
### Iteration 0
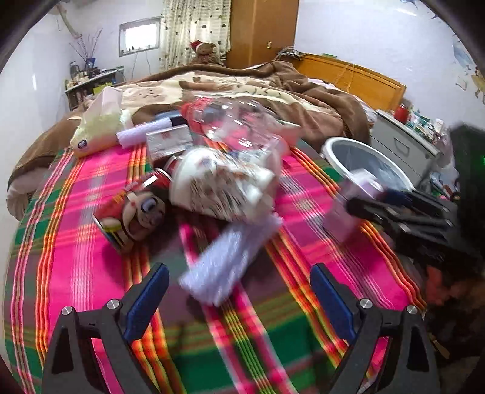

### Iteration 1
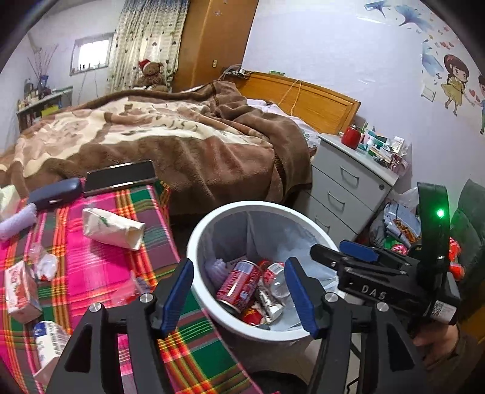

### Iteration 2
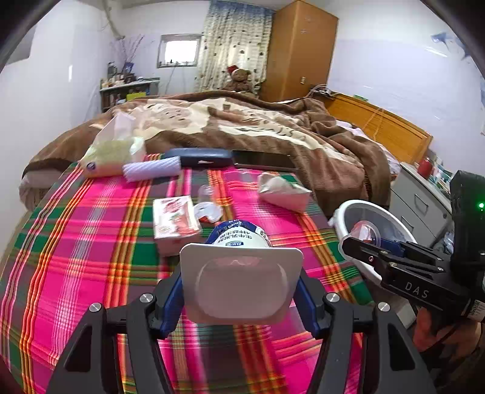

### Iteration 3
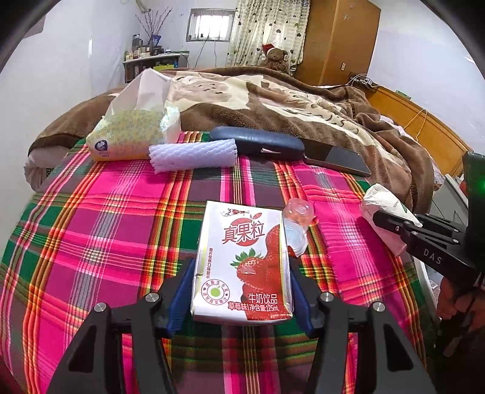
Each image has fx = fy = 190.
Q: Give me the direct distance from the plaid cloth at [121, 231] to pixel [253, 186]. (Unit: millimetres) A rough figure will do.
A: 156 mm
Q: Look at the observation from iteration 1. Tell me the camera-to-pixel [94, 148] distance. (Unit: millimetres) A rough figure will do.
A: 409 mm
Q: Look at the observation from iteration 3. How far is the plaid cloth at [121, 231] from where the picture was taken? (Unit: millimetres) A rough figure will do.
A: 155 mm
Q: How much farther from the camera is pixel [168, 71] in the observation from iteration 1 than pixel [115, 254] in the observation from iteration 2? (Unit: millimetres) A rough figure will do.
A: 1563 mm
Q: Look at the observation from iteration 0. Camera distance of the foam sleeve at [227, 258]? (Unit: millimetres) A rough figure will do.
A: 138 mm
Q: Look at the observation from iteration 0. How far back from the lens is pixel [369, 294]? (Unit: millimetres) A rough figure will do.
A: 143 mm
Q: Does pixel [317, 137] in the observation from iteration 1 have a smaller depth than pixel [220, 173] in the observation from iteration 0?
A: no
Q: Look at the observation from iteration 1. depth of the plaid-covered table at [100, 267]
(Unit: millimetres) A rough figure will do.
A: 181 mm
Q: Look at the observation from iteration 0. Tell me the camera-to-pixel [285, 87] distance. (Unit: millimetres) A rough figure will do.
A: 975 mm
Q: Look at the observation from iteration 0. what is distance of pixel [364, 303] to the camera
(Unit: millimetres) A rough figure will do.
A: 65 mm
